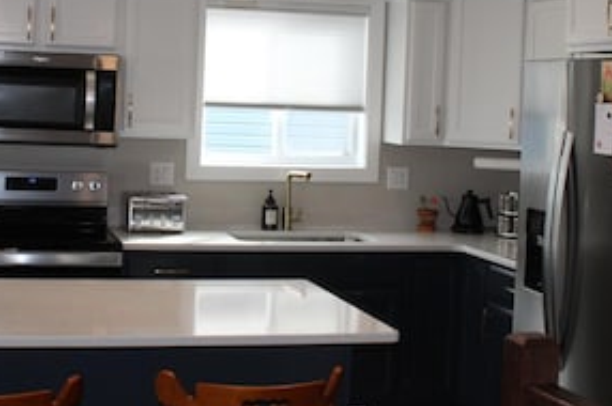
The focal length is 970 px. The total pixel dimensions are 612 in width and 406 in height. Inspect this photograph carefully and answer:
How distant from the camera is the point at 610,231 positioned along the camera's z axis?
11.1ft

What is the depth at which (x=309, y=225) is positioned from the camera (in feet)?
17.1

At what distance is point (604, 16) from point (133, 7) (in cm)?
213

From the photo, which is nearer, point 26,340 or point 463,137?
point 26,340

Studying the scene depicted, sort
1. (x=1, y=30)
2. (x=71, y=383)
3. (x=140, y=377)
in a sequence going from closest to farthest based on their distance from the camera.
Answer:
(x=71, y=383), (x=140, y=377), (x=1, y=30)

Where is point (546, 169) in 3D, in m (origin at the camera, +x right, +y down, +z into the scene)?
(0.93, -0.13, 3.84)

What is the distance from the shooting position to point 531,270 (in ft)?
13.0

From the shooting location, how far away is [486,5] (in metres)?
4.89

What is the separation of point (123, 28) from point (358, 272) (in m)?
1.62

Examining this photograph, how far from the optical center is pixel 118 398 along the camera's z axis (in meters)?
2.67

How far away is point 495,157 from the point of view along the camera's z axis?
5402 millimetres

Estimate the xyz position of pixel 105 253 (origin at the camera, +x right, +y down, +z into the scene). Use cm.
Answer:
(-88, 22, 424)

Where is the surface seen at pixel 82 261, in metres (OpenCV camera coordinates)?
(-0.98, 0.26, 4.21)

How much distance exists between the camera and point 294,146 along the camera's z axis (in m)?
5.20

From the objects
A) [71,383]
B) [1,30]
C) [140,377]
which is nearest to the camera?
[71,383]

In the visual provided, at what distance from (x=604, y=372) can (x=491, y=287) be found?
1.09 metres

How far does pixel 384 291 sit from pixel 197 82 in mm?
1354

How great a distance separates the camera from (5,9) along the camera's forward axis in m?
4.37

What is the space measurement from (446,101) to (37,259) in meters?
2.20

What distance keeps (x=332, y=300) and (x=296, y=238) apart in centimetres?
181

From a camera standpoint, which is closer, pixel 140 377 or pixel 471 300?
pixel 140 377

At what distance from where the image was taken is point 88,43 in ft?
14.7

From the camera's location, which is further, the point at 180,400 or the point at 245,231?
the point at 245,231
